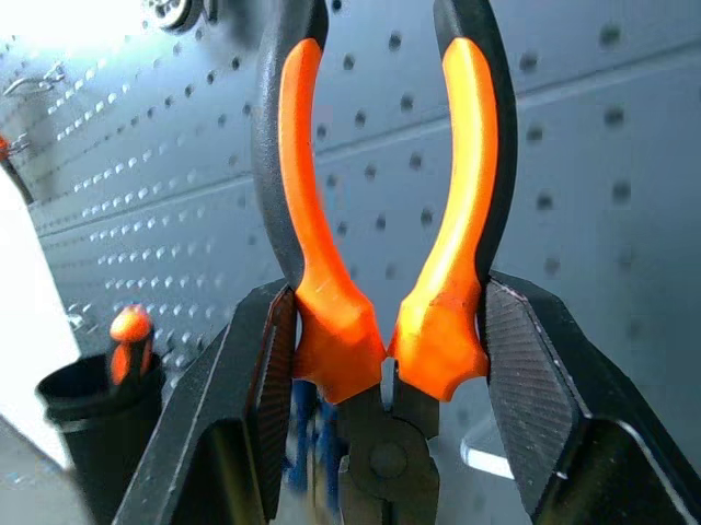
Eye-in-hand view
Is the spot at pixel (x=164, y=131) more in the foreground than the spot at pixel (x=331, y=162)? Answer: no
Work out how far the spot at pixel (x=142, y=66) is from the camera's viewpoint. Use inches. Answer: Roughly 11.8 inches from the viewpoint.
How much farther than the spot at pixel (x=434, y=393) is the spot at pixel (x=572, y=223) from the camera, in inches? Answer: 3.3 inches behind.
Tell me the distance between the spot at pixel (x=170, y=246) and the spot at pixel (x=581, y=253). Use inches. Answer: My estimate is 11.5 inches.
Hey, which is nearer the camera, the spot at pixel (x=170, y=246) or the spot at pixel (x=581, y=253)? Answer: I'd say the spot at pixel (x=581, y=253).
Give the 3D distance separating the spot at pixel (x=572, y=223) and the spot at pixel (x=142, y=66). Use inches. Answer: They're about 11.5 inches apart.
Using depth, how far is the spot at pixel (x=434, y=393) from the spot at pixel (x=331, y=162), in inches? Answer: Best guess: 6.5 inches.
